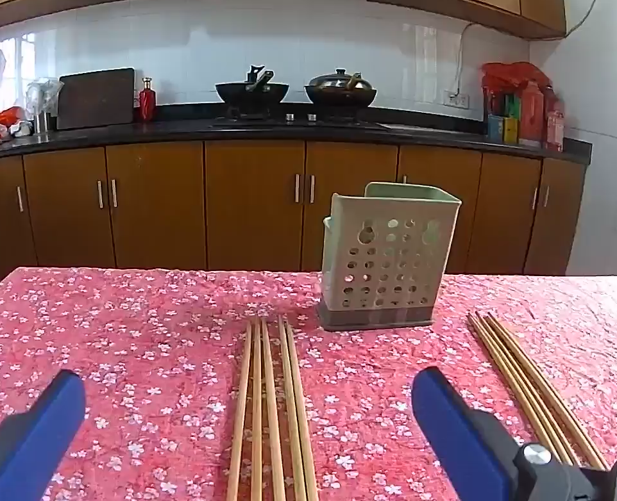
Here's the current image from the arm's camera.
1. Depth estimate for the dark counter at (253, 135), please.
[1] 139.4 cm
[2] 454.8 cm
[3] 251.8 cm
[1] 139.4 cm
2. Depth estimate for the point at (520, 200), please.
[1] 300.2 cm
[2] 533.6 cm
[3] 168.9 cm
[3] 168.9 cm
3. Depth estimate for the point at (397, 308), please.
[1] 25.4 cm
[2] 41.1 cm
[2] 41.1 cm
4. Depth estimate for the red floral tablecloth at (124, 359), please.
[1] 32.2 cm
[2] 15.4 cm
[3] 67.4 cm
[1] 32.2 cm
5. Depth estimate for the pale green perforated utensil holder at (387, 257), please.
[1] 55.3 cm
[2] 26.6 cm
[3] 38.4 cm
[3] 38.4 cm
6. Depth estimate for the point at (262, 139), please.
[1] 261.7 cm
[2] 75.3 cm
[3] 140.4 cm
[3] 140.4 cm
